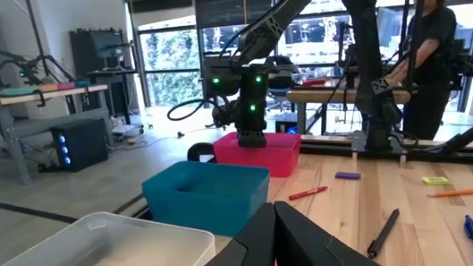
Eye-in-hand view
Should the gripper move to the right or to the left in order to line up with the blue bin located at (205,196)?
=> left
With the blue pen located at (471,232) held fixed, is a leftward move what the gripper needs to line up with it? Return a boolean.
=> false
